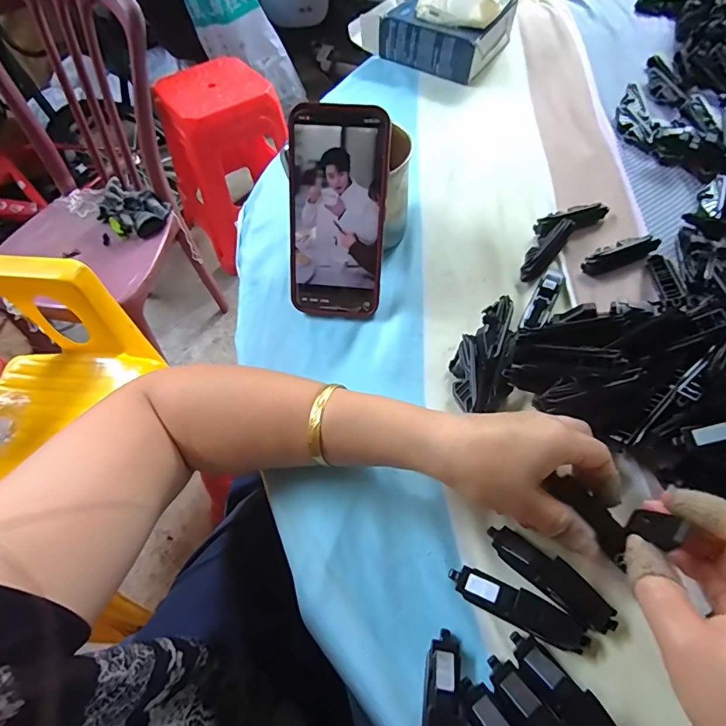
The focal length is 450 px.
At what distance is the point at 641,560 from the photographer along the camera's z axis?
22.6 cm

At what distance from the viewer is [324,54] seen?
83.42 inches

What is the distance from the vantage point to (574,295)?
40.3 cm

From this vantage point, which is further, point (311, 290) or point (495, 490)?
point (311, 290)

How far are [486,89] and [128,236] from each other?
88.7 centimetres

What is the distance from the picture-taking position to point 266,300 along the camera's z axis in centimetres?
41.6

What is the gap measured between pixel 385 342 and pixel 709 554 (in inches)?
9.71

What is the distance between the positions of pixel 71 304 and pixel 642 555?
3.123 feet

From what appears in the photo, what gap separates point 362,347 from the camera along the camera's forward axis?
37.9 centimetres

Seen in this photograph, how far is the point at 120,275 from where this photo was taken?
3.346 ft

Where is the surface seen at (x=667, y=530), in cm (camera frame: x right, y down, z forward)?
(15.5, 8.5, 22.9)

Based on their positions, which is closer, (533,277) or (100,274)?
(533,277)

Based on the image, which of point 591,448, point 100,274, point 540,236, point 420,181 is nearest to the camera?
point 591,448

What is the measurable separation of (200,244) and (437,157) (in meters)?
1.390

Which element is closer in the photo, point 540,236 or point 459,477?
point 459,477

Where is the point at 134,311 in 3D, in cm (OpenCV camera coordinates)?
(-51.5, -11.7, 101.7)

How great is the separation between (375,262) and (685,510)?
263 mm

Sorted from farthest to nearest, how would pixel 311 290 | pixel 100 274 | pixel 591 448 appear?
pixel 100 274 → pixel 311 290 → pixel 591 448

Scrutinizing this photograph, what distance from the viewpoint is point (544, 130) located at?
54.4cm

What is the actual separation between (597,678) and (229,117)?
1.444 m

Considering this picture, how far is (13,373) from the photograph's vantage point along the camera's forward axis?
0.957m

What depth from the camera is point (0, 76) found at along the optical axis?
1002mm

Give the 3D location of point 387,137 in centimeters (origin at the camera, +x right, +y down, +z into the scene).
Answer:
(1.8, -16.9, 33.8)
